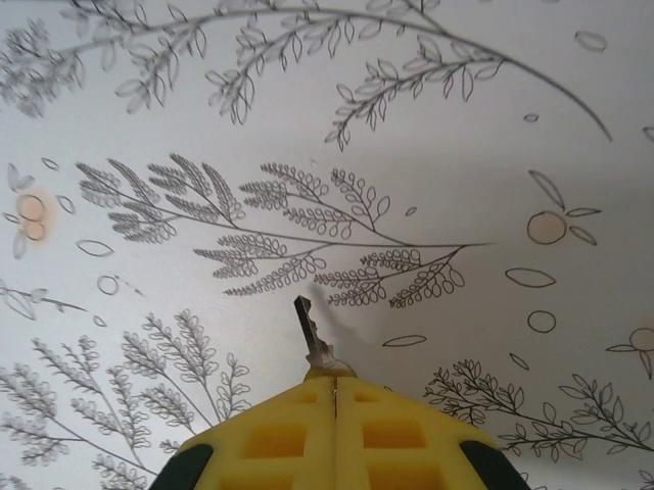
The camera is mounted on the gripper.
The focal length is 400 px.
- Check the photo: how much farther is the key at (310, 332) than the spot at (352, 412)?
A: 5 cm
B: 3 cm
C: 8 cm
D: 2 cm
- B
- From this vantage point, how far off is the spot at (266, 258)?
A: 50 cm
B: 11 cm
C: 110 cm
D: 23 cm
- B
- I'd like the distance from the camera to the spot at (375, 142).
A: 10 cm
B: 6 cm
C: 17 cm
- A
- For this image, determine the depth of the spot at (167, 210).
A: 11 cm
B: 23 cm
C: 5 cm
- A
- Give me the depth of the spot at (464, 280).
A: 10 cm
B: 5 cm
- A
